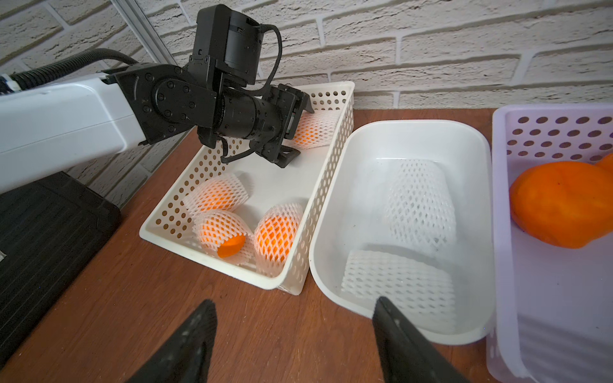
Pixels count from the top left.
the purple basket located at <550, 342> offset from gripper (L/R):
Right: 22 cm
camera range to the purple basket located at <550, 342>:
19 cm
the purple basket located at <550, 342> vertical offset from gripper line, tool frame:
Down: 11 cm
fingertips to the white basket located at <298, 184>:
29 cm
